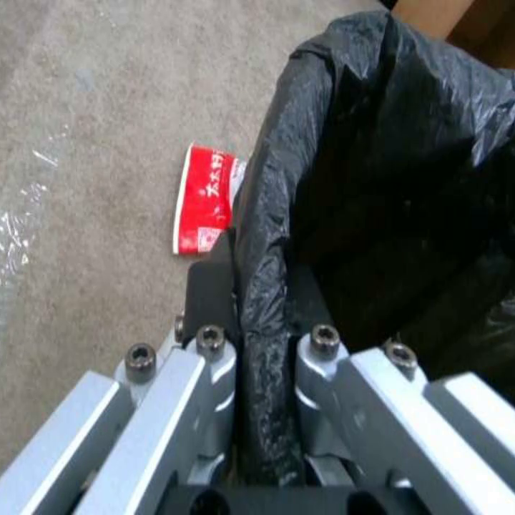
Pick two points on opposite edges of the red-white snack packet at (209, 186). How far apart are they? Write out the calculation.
Real span ≈ 14.8 cm
Edge pixels: (194, 252), (218, 150)
Span in the image = √((218 - 194)² + (252 - 150)²) = 105 px
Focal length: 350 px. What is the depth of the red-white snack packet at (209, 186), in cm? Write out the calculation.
Depth = focal length × real span / span in the image = 350 × 14.8 / 105 = 49.3 cm
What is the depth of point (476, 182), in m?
0.164
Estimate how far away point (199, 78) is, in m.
0.656
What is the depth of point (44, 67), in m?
0.518
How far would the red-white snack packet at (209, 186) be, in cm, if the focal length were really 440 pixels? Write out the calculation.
Depth = focal length × real span / span in the image = 440 × 14.8 / 105 = 62.0 cm
